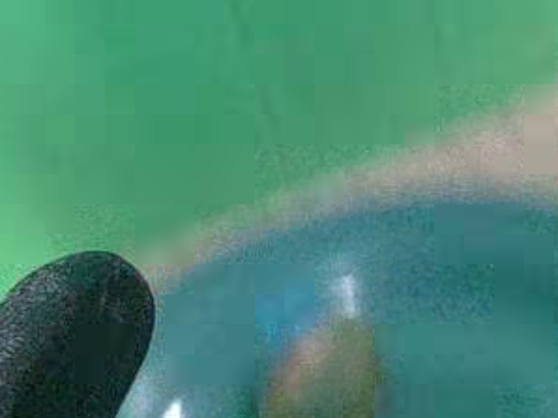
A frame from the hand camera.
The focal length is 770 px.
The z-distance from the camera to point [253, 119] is 13.0in.
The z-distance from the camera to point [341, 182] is 14.2in.
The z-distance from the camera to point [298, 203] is 14.2in.
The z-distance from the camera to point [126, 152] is 12.6in.
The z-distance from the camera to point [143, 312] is 3.9in.
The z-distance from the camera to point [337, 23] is 12.5in.
